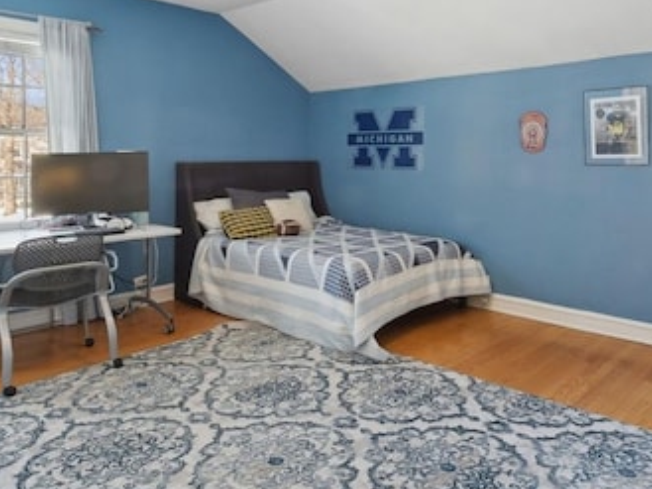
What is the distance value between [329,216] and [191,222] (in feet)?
4.54

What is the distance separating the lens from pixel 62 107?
4.01 m

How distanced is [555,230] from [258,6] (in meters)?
3.05

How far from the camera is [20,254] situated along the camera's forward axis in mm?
3062

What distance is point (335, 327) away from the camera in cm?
352

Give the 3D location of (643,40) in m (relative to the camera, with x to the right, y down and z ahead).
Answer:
(2.05, -1.31, 3.22)

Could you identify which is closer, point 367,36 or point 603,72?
point 603,72

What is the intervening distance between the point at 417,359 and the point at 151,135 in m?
2.80

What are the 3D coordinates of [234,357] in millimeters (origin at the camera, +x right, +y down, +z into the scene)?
(-524, 639, 3538)

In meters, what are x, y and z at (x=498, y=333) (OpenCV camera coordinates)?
(1.20, 0.59, 3.86)

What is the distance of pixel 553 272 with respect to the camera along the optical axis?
13.1 feet

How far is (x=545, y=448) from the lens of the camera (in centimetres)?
241

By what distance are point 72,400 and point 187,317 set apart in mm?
1420

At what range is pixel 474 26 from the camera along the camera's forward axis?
3.77 meters

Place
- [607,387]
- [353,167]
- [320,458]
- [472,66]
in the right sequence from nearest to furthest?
[320,458], [607,387], [472,66], [353,167]

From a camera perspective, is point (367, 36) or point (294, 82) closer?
point (367, 36)

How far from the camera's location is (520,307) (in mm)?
4226

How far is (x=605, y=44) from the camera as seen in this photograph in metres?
3.40

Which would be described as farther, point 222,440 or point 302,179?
point 302,179

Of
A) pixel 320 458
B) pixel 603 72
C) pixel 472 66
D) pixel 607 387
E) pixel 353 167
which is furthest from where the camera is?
pixel 353 167

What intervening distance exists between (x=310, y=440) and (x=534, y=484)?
3.03ft

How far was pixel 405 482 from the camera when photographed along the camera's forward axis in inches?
87.9

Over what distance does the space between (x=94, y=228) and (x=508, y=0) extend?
3129 mm
